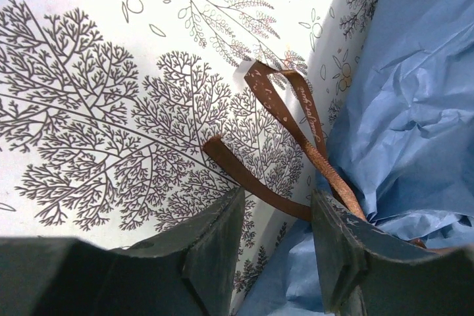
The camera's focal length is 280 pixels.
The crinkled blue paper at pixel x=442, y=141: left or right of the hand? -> Right.
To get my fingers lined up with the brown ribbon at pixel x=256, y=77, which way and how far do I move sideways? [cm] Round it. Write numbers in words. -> Left one centimetre.
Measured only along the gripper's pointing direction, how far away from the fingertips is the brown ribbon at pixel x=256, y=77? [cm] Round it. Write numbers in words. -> Four centimetres.
